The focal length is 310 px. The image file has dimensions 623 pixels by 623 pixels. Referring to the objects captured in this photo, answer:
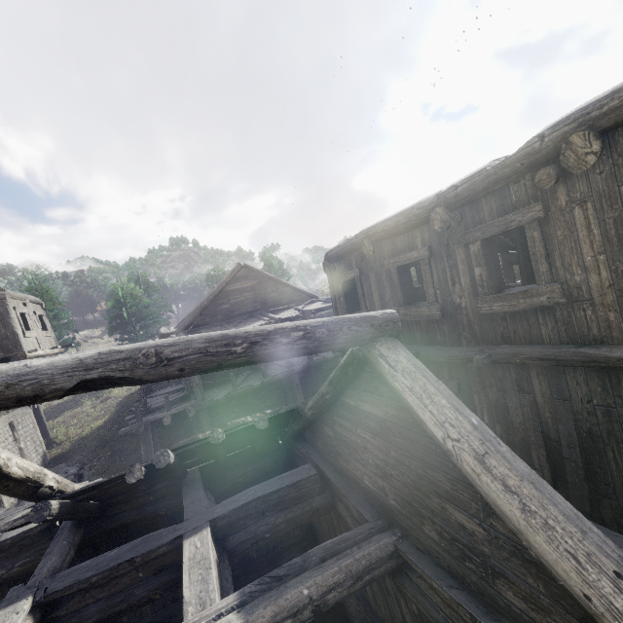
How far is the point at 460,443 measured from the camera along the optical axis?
9.29 ft

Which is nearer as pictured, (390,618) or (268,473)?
(390,618)

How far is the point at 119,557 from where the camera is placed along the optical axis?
15.3 ft

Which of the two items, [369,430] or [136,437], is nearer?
[369,430]

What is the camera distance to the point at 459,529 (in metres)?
3.11

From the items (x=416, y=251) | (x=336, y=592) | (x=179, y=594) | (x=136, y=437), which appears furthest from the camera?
(x=136, y=437)

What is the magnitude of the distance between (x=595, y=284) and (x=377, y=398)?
310 centimetres

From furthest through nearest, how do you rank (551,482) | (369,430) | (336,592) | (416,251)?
(416,251) → (551,482) → (369,430) → (336,592)

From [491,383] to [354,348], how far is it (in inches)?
114

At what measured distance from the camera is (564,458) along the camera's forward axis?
458 centimetres

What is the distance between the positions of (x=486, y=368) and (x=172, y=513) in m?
7.42

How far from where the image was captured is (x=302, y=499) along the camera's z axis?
5668mm

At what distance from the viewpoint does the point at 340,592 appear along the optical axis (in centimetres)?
358

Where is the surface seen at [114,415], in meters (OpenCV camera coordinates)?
(-13.22, 6.95, 20.89)

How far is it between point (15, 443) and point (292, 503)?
17097mm

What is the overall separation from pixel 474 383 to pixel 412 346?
156cm

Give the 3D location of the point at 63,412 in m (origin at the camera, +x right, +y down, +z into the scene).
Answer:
(-18.95, 7.71, 23.83)

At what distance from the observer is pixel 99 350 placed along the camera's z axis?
3184mm

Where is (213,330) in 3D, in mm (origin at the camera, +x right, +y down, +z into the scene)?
(-4998, 970, 15914)

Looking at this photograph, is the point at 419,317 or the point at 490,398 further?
the point at 419,317

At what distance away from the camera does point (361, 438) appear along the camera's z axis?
4.70m

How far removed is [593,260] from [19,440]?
73.1 ft

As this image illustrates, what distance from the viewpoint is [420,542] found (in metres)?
3.72
